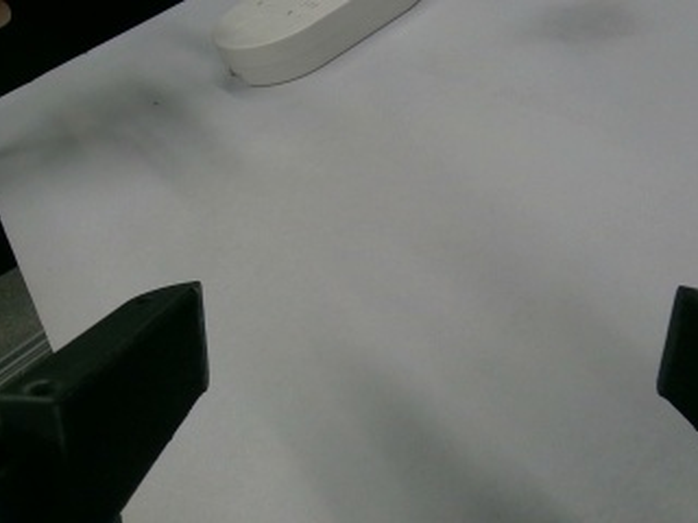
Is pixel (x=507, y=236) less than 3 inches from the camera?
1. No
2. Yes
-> 1
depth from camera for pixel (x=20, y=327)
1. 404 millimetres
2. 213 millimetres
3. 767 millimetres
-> 3
